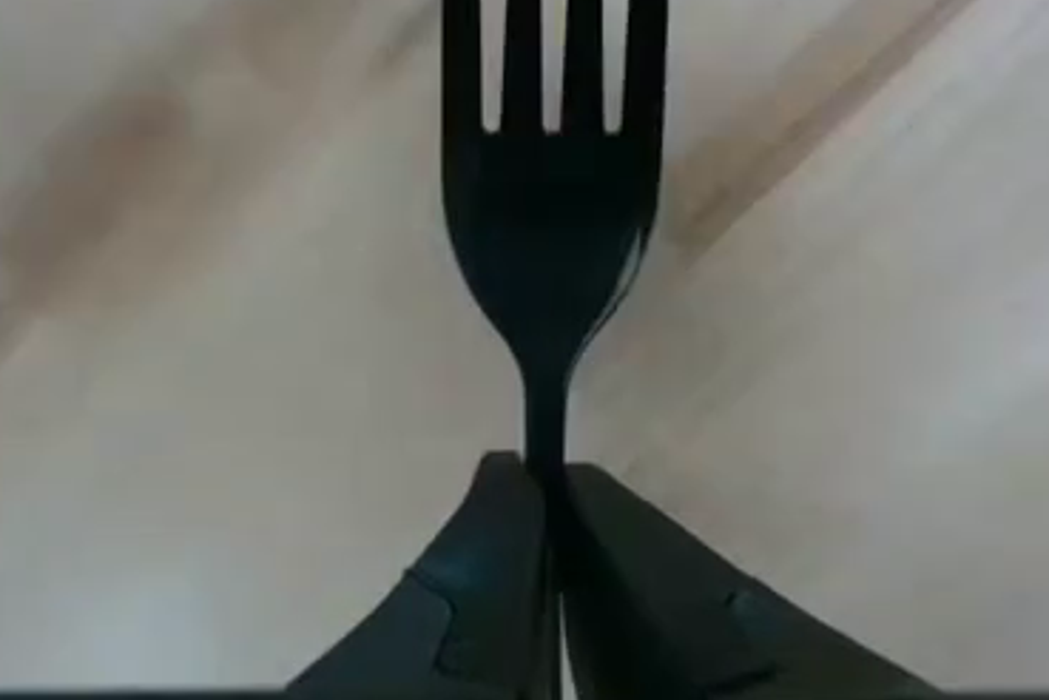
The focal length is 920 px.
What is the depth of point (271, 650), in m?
0.131
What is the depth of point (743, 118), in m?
0.115
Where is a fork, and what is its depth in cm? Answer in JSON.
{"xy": [550, 189], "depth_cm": 10.1}
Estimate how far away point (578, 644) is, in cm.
9.0
